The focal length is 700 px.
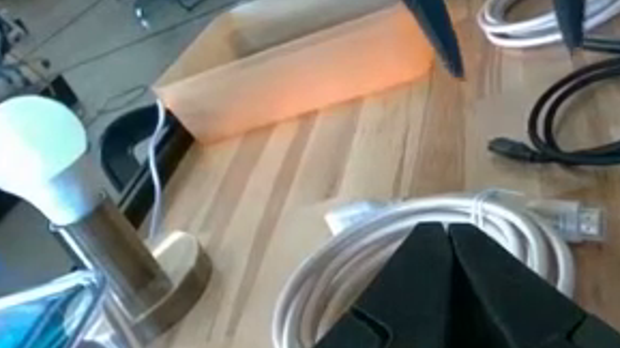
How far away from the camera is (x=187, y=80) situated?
631mm

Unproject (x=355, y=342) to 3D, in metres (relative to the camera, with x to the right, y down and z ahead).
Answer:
(0.005, 0.017, 0.069)

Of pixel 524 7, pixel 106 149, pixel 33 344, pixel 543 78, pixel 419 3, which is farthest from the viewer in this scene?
pixel 106 149

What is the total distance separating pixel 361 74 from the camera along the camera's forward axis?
58.7cm

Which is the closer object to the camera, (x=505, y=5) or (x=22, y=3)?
(x=505, y=5)

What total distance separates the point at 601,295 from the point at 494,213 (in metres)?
0.069

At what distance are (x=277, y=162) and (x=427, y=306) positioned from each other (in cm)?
48.9

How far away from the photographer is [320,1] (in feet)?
2.386

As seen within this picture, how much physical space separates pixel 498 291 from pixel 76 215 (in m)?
0.385

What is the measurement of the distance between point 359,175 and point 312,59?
0.484 ft

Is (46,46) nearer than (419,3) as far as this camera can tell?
No

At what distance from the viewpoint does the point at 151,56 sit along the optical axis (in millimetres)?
4176

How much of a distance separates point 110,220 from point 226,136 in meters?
0.226

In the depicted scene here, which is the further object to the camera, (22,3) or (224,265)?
(22,3)

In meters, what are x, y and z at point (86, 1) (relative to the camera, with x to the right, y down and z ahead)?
(-1.540, -1.210, 5.005)

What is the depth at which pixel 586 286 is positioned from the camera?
30.4 centimetres

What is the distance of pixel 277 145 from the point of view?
1.940 feet

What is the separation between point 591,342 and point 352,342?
0.077 ft

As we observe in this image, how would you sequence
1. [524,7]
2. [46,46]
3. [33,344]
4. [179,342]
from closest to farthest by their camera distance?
[33,344]
[179,342]
[524,7]
[46,46]

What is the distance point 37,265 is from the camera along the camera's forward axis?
9.501 feet

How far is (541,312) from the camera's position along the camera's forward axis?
73 mm

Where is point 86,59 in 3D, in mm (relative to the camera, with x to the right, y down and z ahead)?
(-1408, -738, 4597)

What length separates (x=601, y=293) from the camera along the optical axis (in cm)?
29.6
